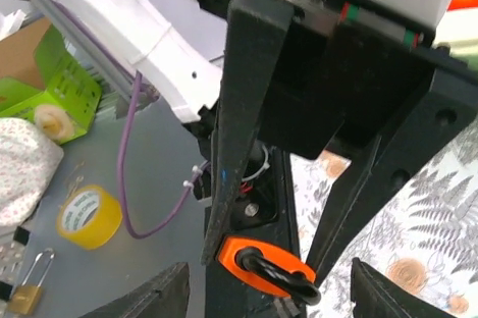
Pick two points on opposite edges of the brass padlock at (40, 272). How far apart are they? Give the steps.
Actual size ≈ 10.8 cm
Opposite edges: (17, 312), (53, 251)
Size in pixels = √((53 - 17)² + (312 - 251)²) = 71 px
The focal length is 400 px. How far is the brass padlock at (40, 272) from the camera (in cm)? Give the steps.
Distance from the camera = focal length · actual size / size in pixels = 400 · 10.8 / 71 = 60.8 cm
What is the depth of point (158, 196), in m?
0.647
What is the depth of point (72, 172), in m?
0.782
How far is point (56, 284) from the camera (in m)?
0.637
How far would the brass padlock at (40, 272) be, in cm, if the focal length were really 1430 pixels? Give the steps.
Distance from the camera = focal length · actual size / size in pixels = 1430 · 10.8 / 71 = 217.5 cm
